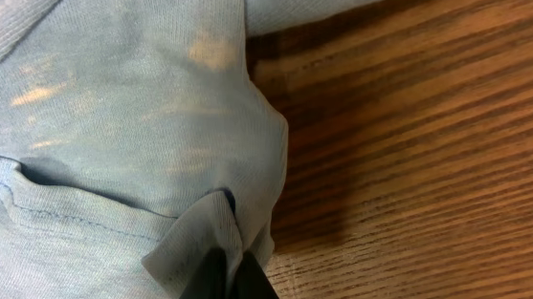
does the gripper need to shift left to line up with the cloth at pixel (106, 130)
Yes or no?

yes

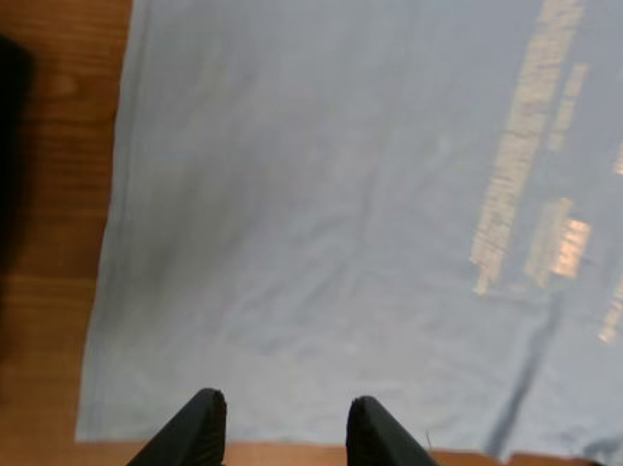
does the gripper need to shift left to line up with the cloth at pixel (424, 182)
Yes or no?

no

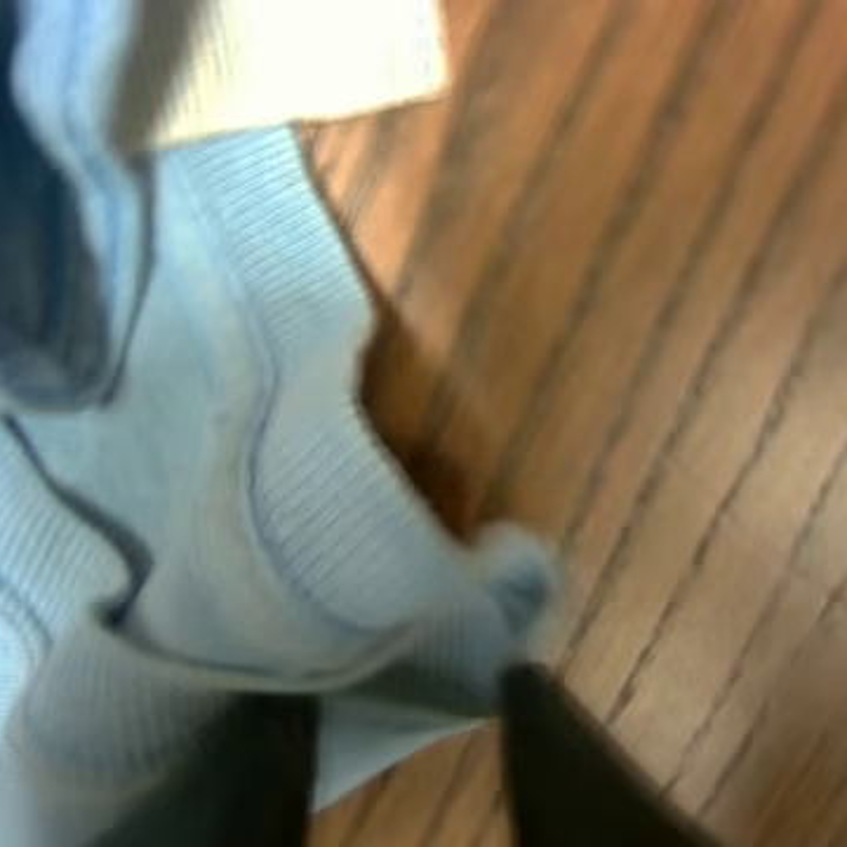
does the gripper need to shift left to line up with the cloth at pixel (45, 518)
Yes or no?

yes

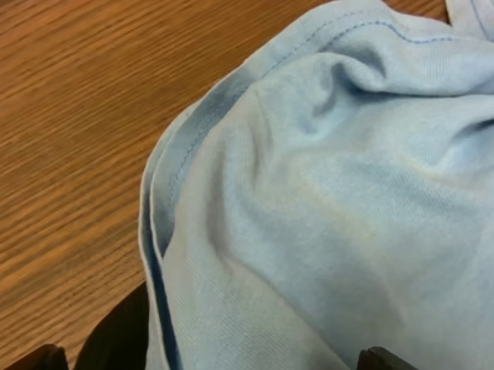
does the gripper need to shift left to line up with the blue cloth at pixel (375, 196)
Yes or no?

no

